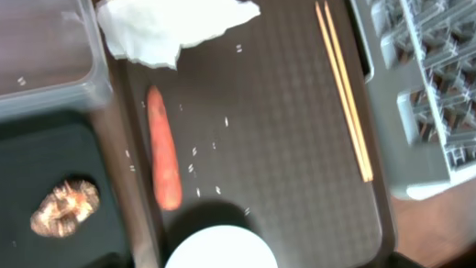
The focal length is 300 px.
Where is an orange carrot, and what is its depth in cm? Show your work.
Position in the image: (166, 174)
Edge pixels: (153, 86), (170, 209)
Size in the image = sqrt((170 - 153)**2 + (209 - 86)**2) = 124 px
Real size ~ 13.5 cm
Distance = focal length * real size / size in the image = 300 * 13.5 / 124 = 32.7 cm
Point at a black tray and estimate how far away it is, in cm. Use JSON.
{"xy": [252, 81], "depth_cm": 36.6}
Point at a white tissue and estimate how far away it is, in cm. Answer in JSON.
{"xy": [152, 26], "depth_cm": 30.8}
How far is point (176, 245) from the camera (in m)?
0.337
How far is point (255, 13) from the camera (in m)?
0.346
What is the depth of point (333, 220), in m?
0.385
